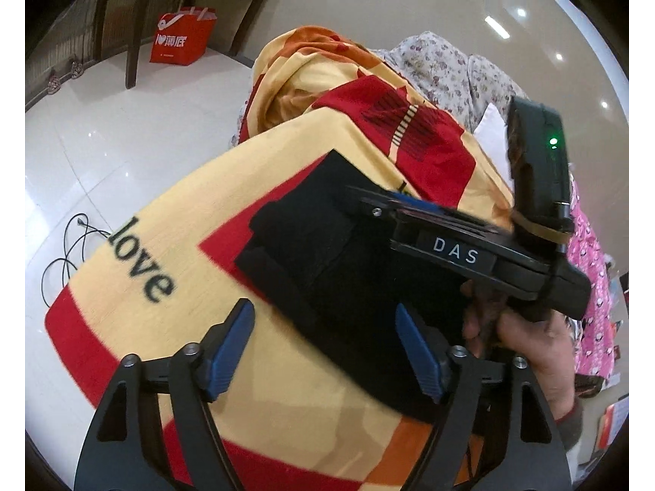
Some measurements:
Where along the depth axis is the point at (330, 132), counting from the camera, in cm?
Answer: 22.6 centimetres
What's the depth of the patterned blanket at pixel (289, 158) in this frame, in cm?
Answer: 18.1 centimetres
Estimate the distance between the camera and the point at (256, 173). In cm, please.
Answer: 15.9 centimetres
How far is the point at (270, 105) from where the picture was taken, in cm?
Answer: 35.3 centimetres
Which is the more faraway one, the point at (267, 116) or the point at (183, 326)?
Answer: the point at (267, 116)
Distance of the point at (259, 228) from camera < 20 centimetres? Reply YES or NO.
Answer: YES
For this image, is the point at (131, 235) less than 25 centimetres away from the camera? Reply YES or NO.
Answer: YES
